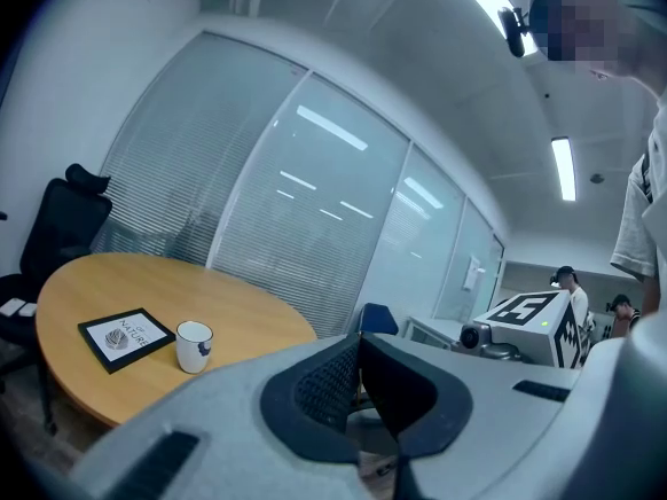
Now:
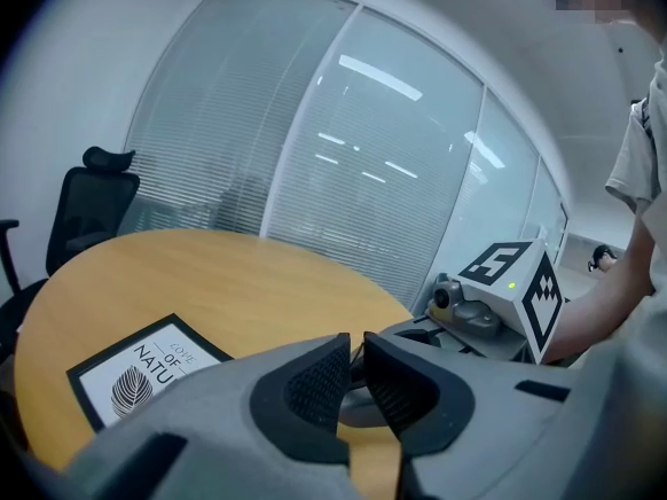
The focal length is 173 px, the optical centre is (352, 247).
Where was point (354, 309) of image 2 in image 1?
[265, 323]
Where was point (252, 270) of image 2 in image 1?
[194, 291]
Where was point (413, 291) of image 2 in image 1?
[342, 320]
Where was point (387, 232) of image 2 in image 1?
[315, 267]
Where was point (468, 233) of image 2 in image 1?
[391, 267]
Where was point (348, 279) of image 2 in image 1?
[271, 304]
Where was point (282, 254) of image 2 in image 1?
[221, 282]
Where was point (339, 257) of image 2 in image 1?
[272, 288]
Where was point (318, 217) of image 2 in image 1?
[254, 253]
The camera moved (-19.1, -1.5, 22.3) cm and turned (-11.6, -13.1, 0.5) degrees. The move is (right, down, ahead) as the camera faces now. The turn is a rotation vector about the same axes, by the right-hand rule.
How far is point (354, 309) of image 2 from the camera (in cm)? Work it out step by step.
Match in image 1: (265, 323)
Lens distortion: too large to triangulate
Depth by eye ≈ 48.1 cm
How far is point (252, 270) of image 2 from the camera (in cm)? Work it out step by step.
Match in image 1: (194, 291)
Lens distortion: too large to triangulate
Depth by eye ≈ 48.1 cm
